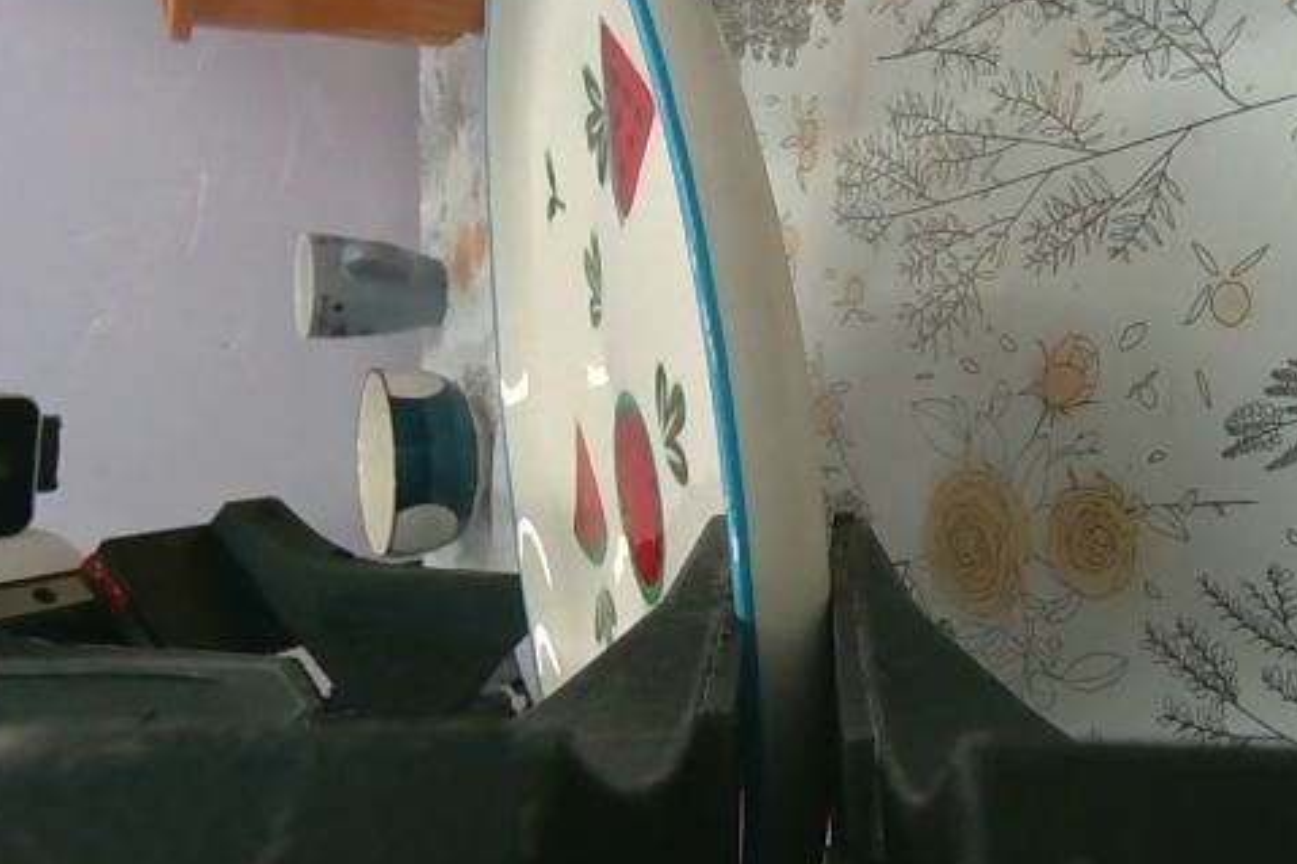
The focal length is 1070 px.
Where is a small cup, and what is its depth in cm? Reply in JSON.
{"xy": [356, 288], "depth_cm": 68.2}
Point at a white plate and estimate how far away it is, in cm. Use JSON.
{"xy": [651, 348], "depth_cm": 19.8}
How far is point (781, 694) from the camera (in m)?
0.103
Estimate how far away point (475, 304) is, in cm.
67.2
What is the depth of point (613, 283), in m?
0.212
